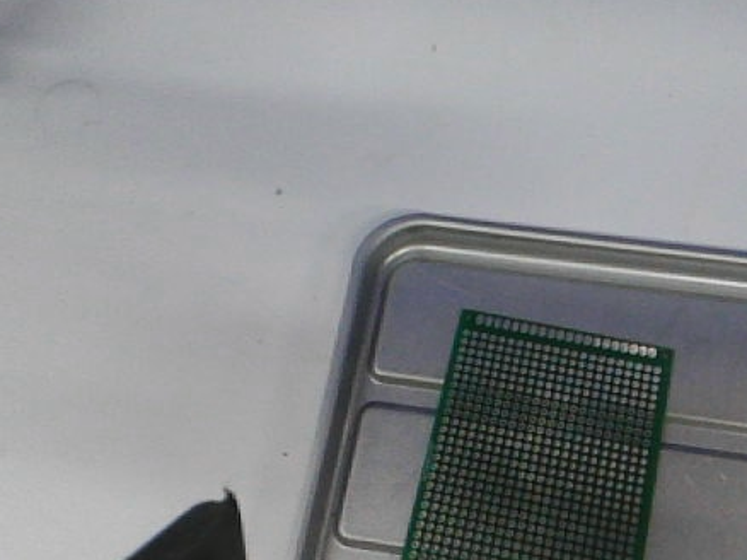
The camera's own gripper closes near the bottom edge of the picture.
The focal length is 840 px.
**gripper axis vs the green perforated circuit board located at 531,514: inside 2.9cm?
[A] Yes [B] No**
B

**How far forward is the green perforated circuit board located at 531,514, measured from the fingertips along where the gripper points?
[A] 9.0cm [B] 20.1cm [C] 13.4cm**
A

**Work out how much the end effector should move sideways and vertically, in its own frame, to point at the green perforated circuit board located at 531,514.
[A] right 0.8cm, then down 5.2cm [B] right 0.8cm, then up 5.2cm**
A

